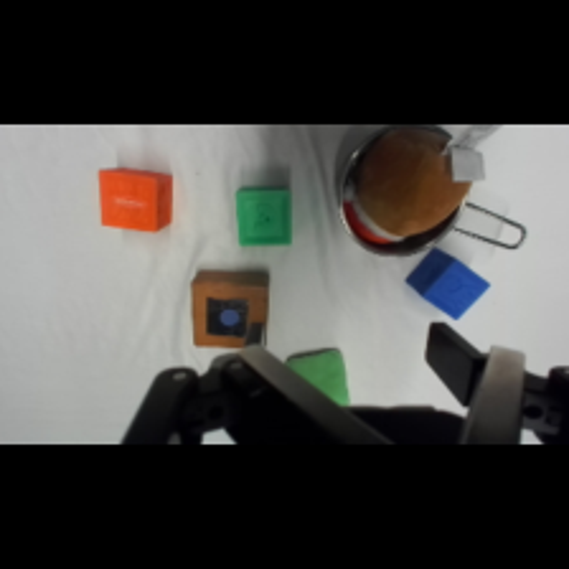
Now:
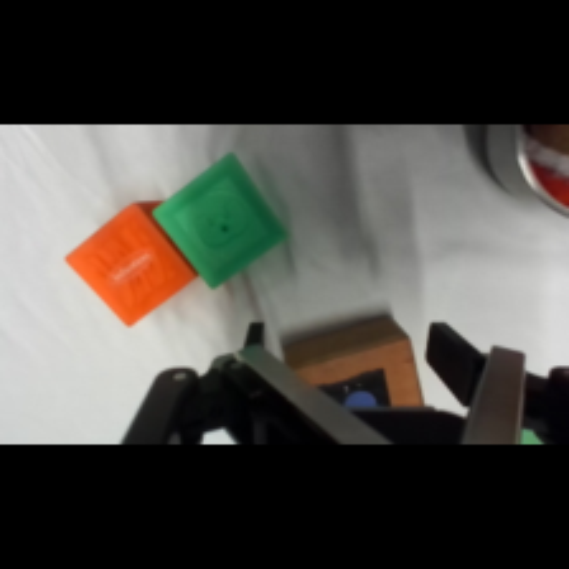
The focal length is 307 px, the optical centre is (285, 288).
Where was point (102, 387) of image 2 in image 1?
[71, 262]
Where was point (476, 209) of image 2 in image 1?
[329, 229]
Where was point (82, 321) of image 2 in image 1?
[70, 214]
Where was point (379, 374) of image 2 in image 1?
[245, 302]
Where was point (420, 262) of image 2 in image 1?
[291, 248]
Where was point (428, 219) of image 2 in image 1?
[302, 225]
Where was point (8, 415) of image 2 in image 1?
out of view
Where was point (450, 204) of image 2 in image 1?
[316, 221]
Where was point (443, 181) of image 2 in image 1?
[315, 206]
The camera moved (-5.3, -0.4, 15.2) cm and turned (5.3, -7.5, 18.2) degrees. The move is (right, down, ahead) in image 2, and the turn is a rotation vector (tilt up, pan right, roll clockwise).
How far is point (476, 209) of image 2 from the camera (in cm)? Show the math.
In image 1: (329, 229)
Lens distortion: small
Corrected for the turn = (329, 229) rotated by (-5.3, 7.5, -18.2) degrees = (353, 239)
Disparity in x = 353 - 476 = -123 px
Pixels from centre = 353 - 285 = 68 px
Depth = (focal length · move right - pixels from centre · move ahead) / disparity = (307 · (-5.3) - 68 · 15.2) / (-123) = (-1627.1 - 1033.6) / (-123) = -2660.7 / (-123) = 21.6 cm
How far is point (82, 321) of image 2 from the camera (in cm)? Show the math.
In image 1: (70, 214)
Lens distortion: small
Corrected for the turn = (70, 214) rotated by (-5.3, 7.5, -18.2) degrees = (119, 306)
Disparity in x = 119 - 82 = 37 px
Pixels from centre = 119 - 285 = -166 px
Depth = (focal length · move right - pixels from centre · move ahead) / disparity = (307 · (-5.3) - (-166) · 15.2) / 37 = (-1627.1 - (-2523.2)) / 37 = 896.1 / 37 = 24.2 cm
